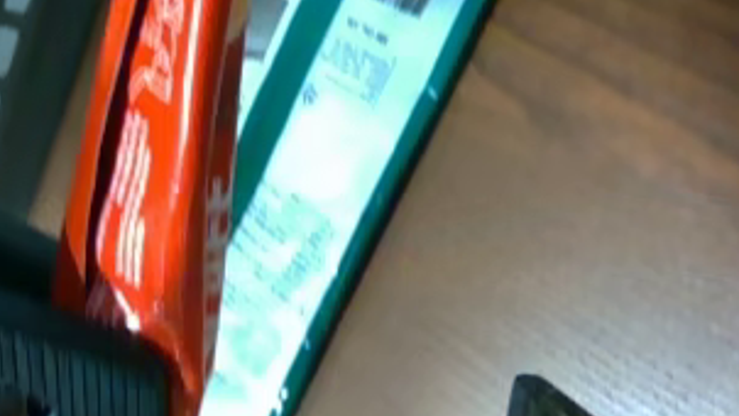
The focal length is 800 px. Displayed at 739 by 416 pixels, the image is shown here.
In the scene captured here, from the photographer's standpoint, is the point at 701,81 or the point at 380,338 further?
the point at 380,338

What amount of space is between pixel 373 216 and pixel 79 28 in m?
0.232

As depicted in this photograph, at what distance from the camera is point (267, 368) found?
0.312 metres

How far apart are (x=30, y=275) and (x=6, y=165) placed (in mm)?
347

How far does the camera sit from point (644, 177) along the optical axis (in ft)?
0.812

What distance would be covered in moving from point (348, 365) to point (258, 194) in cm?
7.5

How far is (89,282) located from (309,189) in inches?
7.74

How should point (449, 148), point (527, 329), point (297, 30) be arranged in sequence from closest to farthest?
1. point (527, 329)
2. point (449, 148)
3. point (297, 30)

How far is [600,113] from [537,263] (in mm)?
51

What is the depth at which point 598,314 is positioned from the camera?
0.253m

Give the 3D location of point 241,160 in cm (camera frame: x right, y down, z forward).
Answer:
(-5.3, -2.0, 32.3)

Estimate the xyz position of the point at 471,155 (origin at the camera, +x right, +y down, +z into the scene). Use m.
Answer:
(0.034, -0.019, 0.282)

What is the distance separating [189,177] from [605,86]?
0.628 feet

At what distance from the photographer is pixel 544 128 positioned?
0.874 ft

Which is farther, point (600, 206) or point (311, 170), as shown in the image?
point (311, 170)

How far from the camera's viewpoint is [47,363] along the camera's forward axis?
99 mm

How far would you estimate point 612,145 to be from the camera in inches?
9.97

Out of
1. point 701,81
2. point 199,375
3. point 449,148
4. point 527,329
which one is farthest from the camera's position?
point 449,148

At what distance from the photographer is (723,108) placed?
0.772ft

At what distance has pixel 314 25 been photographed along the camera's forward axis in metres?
0.304

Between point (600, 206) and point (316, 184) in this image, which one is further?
point (316, 184)

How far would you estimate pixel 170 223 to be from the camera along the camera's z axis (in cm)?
9.5

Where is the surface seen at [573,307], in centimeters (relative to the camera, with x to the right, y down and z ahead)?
(6.1, 3.0, 25.8)
